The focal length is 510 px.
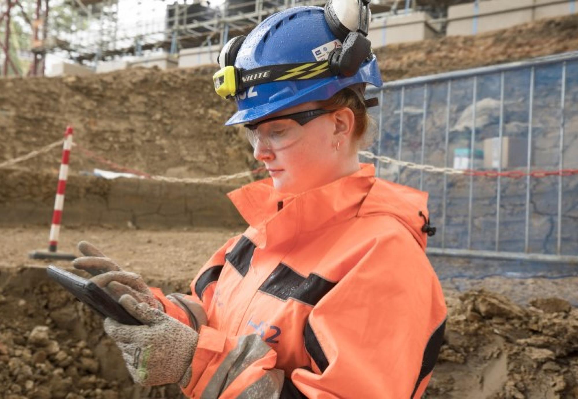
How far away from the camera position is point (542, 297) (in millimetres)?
3479

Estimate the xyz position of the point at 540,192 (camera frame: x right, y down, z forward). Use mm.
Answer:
(1939, -57, 3947)

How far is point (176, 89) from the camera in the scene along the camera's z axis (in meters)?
12.0

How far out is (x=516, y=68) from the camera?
415 cm

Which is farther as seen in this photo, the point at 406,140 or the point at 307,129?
the point at 406,140

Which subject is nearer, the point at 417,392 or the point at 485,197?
the point at 417,392

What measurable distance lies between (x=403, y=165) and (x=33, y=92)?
9431 millimetres

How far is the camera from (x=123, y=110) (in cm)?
1158

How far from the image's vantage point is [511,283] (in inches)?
151

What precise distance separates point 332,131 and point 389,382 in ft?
1.99

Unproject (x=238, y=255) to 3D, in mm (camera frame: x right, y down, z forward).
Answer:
(-150, 167, 1524)

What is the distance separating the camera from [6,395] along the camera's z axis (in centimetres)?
337

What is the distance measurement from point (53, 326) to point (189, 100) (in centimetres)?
853

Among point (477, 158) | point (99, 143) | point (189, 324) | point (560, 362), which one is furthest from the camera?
point (99, 143)

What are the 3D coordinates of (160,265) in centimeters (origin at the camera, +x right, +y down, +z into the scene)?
(-120, 62, 479)

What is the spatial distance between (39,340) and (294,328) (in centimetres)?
327

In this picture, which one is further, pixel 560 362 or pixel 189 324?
pixel 560 362

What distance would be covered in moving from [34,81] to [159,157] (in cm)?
335

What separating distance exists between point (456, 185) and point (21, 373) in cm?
364

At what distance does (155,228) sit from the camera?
7691 mm

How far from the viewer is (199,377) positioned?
1.17m

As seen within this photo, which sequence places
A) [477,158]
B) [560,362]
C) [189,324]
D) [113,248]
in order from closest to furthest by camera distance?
1. [189,324]
2. [560,362]
3. [477,158]
4. [113,248]

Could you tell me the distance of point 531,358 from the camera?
9.27 feet
